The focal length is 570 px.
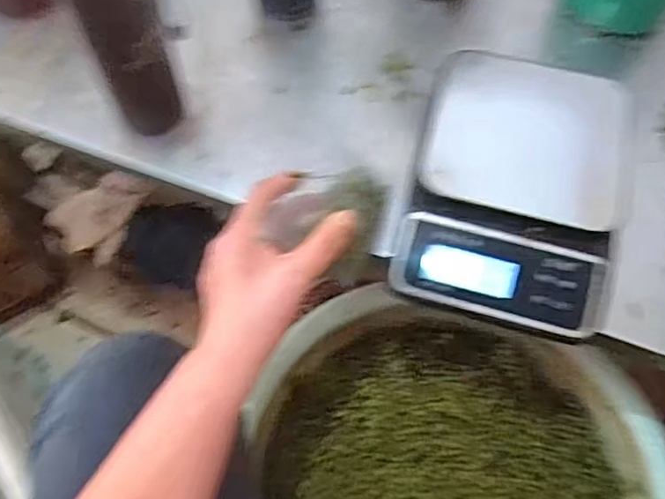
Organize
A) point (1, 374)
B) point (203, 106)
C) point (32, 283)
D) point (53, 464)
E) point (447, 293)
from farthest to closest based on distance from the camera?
point (32, 283), point (1, 374), point (203, 106), point (447, 293), point (53, 464)

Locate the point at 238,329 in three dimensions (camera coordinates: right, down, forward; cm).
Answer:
(-5.7, 4.8, 34.7)

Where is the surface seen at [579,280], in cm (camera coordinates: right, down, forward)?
(17.8, 2.2, 41.7)

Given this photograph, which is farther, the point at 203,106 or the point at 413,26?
the point at 413,26

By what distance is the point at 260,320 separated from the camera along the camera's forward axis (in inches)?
13.79

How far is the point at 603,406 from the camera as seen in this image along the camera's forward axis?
21.38 inches

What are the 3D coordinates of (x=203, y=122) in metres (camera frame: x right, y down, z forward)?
(-0.115, -0.114, 0.507)

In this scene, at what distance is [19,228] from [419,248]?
0.632 metres

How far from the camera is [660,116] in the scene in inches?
20.60

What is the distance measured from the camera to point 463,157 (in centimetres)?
43.5

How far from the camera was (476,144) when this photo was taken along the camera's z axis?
0.440 m

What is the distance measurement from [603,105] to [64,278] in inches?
30.50

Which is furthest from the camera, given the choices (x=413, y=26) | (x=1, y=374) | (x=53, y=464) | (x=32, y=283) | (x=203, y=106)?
(x=32, y=283)

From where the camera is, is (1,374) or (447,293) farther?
(1,374)

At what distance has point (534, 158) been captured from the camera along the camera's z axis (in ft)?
1.426

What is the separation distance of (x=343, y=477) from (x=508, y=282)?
22.3 centimetres

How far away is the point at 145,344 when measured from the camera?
41.8cm

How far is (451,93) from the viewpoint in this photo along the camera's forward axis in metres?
0.456

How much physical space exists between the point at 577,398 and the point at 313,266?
0.335 meters

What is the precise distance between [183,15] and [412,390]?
41.1 centimetres

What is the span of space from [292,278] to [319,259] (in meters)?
0.021

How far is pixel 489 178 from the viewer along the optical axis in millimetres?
429
